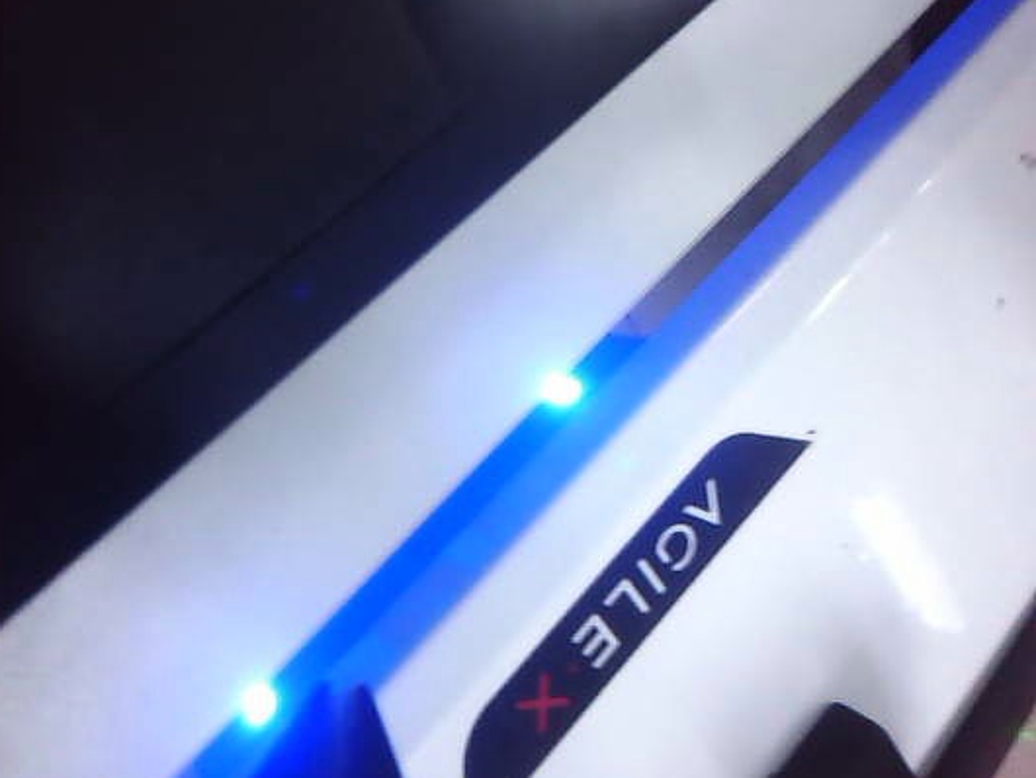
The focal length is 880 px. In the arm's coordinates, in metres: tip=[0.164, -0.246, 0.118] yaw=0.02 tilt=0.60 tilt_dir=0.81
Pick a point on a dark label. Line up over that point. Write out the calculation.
Dark label: at (646, 599)
Going straight down, the gripper lands at: (173, 471)
Error right in the image ~ 0.129 m
Error up in the image ~ -0.048 m
Image right, in the arm's axes = (cos(yaw), sin(yaw)) = (cos(0.02), sin(0.02)) = (1.000, 0.020)
Image up, in the arm's axes = (-sin(yaw), cos(yaw)) = (-0.020, 1.000)
Move = error right * image right + error up * image up = 0.129 * (1.000, 0.020) + (-0.048) * (-0.020, 1.000) = (0.130, -0.045) m
Target = tip + move = (0.164, -0.246) + (0.130, -0.045) = (0.294, -0.291) m
Length of the move = sqrt(0.130**2 + (-0.045)**2) = 0.138 m
Lined up before the move (within 0.02 m)? 0.138 >= 0.02, so no
